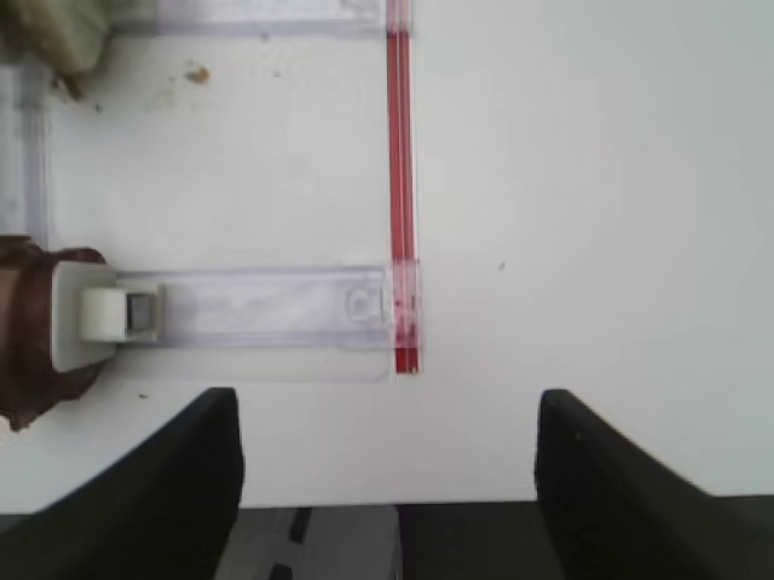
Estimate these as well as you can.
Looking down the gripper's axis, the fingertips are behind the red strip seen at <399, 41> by 7.3 in.
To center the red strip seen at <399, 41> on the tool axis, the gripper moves 0.2 in to the right and 2.9 in up.
